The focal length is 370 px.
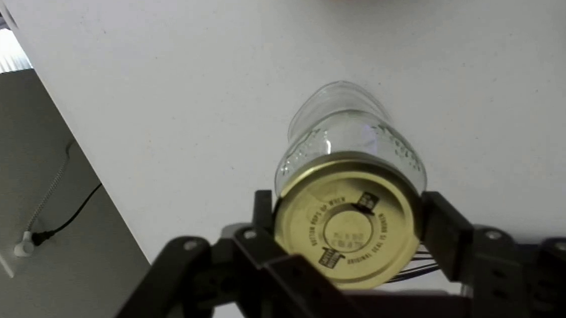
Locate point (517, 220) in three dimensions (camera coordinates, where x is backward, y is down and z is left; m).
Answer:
(-0.351, 0.059, -0.224)

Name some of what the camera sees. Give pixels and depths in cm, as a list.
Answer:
- lid [348,229]: 16.3 cm

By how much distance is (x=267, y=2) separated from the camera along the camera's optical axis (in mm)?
313

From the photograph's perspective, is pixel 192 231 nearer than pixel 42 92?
Yes

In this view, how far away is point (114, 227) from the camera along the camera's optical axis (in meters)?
0.917

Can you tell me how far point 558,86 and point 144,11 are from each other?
358 mm

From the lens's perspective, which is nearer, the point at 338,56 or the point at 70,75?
the point at 338,56

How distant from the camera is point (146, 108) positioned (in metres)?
0.356

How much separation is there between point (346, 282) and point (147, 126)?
26.8 cm

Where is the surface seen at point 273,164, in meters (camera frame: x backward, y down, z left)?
(-0.361, 0.005, 0.009)

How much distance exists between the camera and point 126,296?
0.906 metres

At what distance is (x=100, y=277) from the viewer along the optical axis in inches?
33.21

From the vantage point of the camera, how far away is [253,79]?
1.099ft

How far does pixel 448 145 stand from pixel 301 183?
227 millimetres

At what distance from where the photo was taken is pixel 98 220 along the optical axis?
874 millimetres

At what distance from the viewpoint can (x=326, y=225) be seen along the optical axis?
0.536 ft

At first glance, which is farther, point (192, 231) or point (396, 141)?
point (192, 231)
